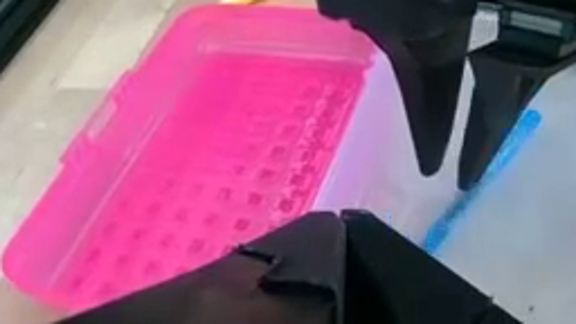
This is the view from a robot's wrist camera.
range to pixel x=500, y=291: 31 centimetres
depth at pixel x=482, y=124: 30 centimetres
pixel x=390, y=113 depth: 39 centimetres
